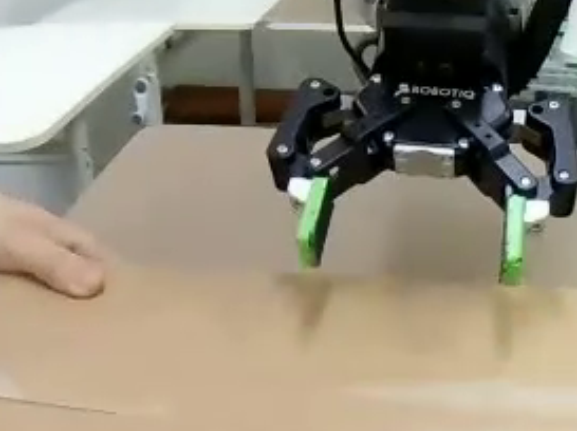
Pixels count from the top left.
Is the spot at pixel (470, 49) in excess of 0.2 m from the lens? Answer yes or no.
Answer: yes
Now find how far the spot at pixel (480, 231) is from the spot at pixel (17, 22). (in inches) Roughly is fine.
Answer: roughly 72 in
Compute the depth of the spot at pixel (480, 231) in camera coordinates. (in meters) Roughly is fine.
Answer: Roughly 0.65 m from the viewpoint.
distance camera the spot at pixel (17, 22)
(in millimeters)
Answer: Looks like 2106 mm.
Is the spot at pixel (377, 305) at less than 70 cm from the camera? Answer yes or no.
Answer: yes
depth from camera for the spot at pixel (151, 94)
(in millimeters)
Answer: I'd say 1835 mm.
